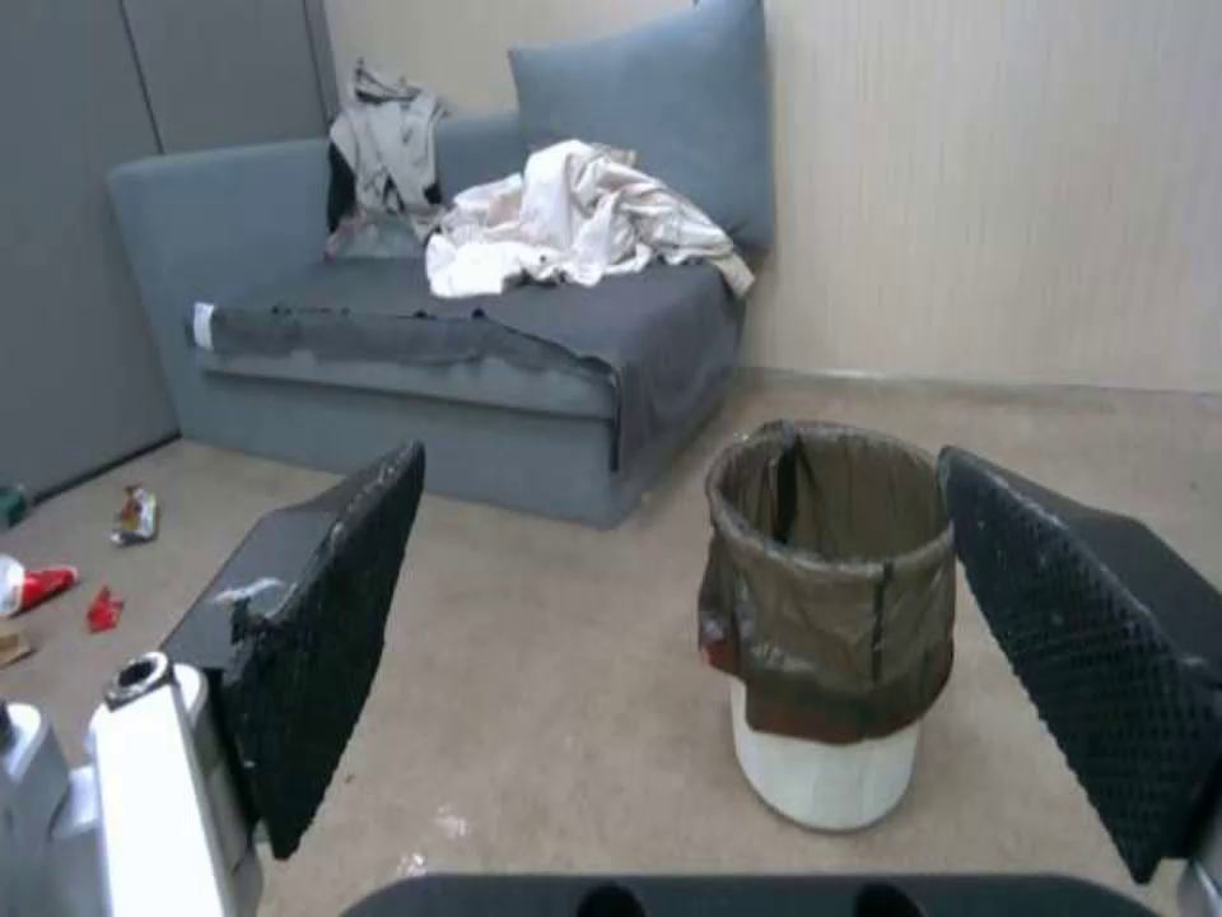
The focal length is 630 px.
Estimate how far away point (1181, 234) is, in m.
1.264
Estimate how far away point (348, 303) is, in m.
1.344
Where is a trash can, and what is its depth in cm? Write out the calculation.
Position in the image: (828, 624)
Edge pixels: (698, 618), (952, 635)
Size in pixels = sqrt((952 - 698)^2 + (635 - 618)^2) = 255 px
Real size ≈ 23.6 cm
Depth = focal length * real size / size in pixels = 630 * 23.6 / 255 = 58.3 cm
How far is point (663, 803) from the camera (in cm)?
67.1
